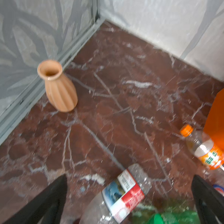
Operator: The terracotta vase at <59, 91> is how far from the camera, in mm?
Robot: 247 millimetres
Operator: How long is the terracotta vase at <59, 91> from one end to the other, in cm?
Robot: 11.9 centimetres
